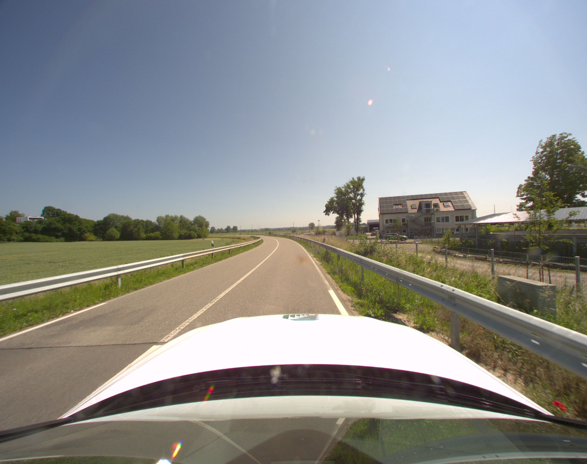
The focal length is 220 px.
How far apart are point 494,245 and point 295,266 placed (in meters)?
17.4

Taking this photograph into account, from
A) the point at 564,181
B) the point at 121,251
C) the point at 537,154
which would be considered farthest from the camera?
the point at 121,251

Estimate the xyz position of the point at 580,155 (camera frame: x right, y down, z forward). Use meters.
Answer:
(38.27, -9.99, 29.73)

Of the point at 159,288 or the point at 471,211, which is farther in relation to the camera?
the point at 471,211

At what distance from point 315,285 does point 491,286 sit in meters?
3.94

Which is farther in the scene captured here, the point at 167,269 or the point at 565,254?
the point at 565,254

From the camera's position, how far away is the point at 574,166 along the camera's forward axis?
28602mm

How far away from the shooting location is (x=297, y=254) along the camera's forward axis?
53.6 ft

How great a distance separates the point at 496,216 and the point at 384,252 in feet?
51.5

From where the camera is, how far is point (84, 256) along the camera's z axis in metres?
32.5

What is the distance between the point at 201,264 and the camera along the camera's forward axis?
11.8 meters

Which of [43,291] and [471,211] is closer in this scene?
[43,291]

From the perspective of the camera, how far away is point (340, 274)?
777 centimetres

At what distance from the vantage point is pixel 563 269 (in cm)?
1288

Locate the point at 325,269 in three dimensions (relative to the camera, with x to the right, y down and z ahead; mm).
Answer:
(1198, 1620, 9388)

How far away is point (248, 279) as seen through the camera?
7715mm

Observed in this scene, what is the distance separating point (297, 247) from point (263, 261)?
11.5 metres

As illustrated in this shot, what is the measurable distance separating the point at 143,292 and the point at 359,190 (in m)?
59.1

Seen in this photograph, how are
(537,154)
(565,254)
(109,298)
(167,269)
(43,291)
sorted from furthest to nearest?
(565,254), (167,269), (537,154), (109,298), (43,291)

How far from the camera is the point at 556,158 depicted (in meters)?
29.7

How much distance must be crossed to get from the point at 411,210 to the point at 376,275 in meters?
51.6

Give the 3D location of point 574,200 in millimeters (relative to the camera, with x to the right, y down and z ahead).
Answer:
(38190, -4137, 30338)

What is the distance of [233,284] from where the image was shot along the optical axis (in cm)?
701
